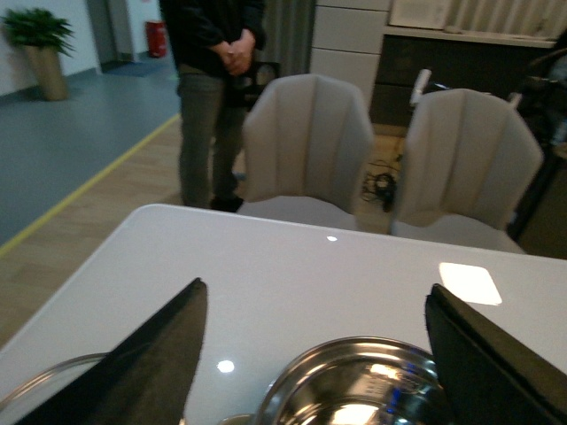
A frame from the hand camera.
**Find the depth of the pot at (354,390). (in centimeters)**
35.5 centimeters.

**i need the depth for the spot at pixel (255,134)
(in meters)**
1.307 meters.

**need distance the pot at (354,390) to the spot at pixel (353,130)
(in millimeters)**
1061 millimeters.

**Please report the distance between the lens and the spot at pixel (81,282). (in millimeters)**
603 millimeters.

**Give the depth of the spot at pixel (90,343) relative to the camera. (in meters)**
0.501 meters.

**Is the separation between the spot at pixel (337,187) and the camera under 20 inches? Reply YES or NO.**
NO.

